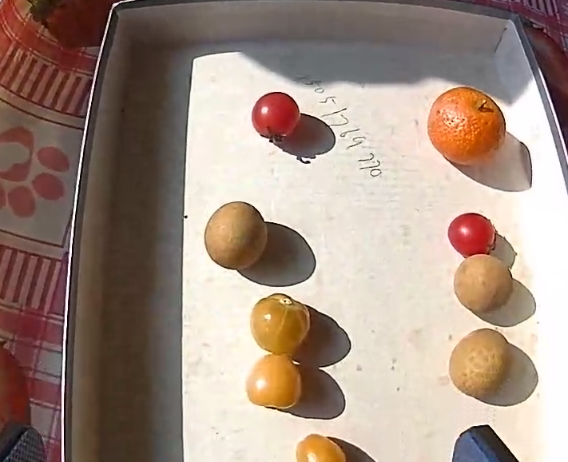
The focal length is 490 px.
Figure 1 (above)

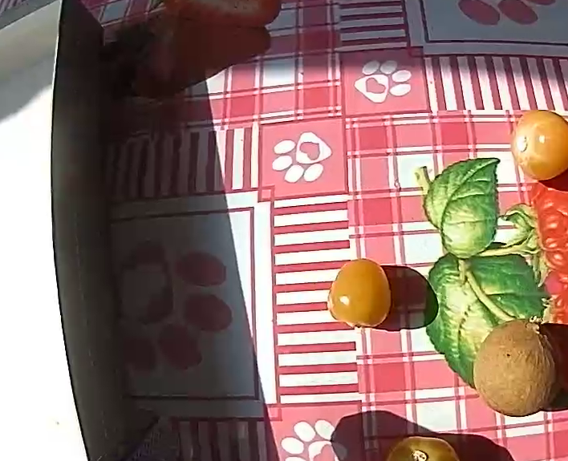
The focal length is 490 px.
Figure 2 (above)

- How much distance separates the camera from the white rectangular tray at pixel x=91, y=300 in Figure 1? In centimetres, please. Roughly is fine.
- That's 19 centimeters.
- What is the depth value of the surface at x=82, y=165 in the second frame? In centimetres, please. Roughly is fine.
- Around 16 centimeters.
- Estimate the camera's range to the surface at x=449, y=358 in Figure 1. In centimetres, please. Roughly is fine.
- Approximately 20 centimeters.
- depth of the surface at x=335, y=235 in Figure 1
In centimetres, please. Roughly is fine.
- Maybe 21 centimeters.
